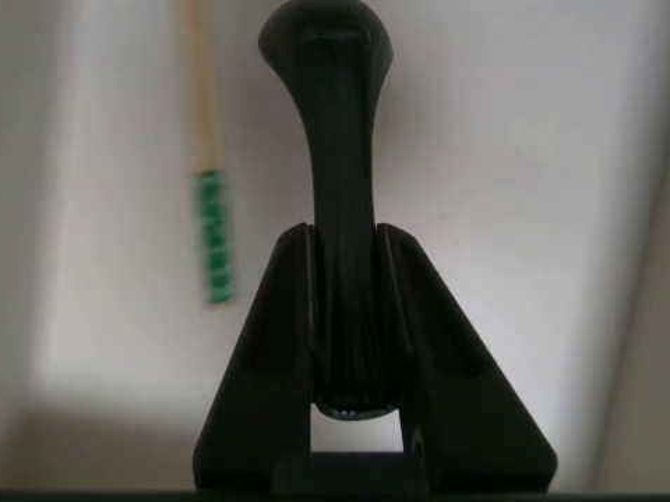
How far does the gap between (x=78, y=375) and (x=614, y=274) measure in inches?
12.87

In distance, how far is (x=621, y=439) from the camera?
0.827ft

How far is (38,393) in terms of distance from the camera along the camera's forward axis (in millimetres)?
281

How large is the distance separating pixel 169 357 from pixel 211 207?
0.330 feet

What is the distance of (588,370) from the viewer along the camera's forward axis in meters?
0.262

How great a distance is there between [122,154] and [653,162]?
0.952ft

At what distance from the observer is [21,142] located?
0.228m

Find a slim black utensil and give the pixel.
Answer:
(330,98)

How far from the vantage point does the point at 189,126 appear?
0.253 meters

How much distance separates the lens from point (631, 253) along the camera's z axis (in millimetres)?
251

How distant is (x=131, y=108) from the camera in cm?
25.0

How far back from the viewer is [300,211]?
264 mm

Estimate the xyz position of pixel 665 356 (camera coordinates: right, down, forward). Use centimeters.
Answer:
(16.2, 5.2, 23.0)

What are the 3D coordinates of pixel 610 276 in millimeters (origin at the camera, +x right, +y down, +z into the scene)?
(151, 14, 255)

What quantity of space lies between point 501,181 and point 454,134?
0.037 metres
